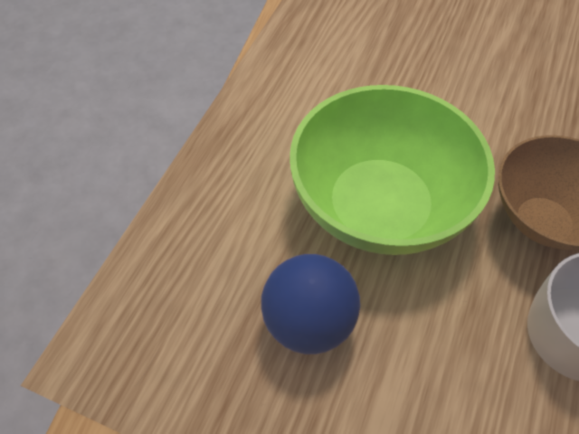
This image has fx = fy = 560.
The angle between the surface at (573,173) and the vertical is 33°.
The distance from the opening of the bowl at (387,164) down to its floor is 5 centimeters.
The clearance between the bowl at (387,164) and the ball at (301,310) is 2 centimeters.
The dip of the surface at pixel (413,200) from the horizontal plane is 0°.
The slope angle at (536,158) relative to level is 61°.
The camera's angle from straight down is 33°.
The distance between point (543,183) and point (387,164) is 13 centimeters.
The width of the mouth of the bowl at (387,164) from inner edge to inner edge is 14 centimeters.
